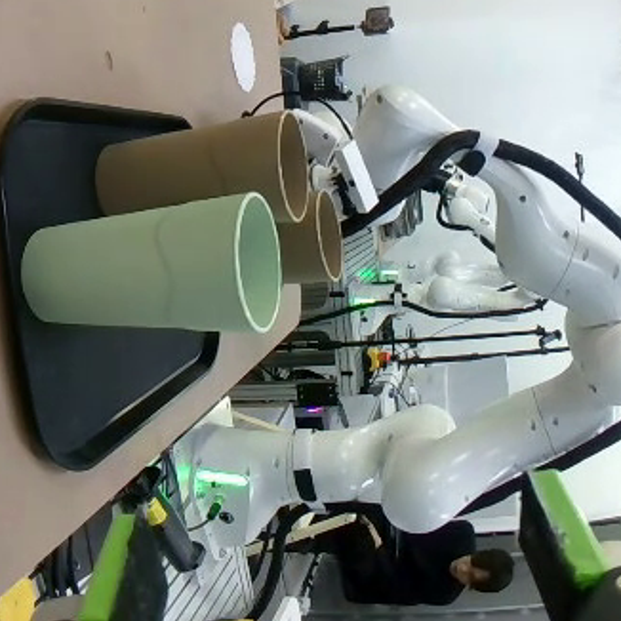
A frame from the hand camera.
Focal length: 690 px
(1) Tell me whether the mint green cup near 197,263 is left or right of the tray near 96,381 in the image.
Solution: right
(2) Does the mint green cup near 197,263 measure less than 6 inches in width?
Solution: Yes
(3) camera frame: the location of the tan cup near 242,155 relative to the mint green cup near 197,263, as left/right, up/down, forward/back distances? (Unit: inches) Use signs: + is left and down and forward.
Solution: -0.4, -3.0, +4.3
(4) The mint green cup near 197,263 is the goal: which vertical direction on screen gets the tray near 96,381 there?
Solution: up
